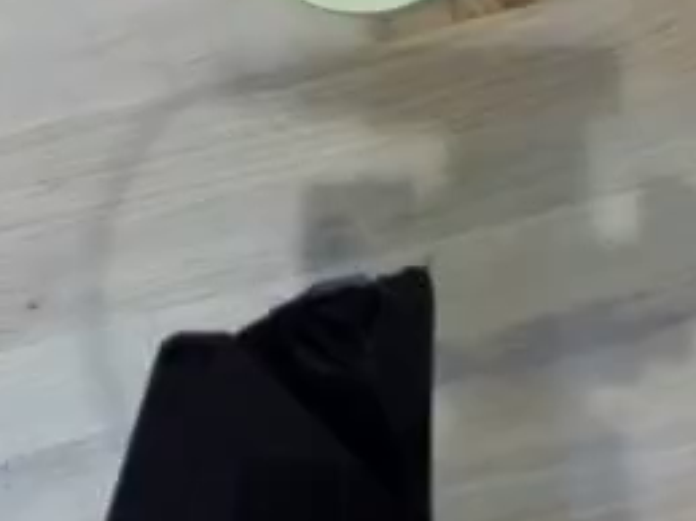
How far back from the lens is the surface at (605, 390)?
17 in
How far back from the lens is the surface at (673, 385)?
17 in
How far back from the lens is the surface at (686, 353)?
17 in
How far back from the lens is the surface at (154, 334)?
18 in
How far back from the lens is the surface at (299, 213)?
17 in
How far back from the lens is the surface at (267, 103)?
17 in
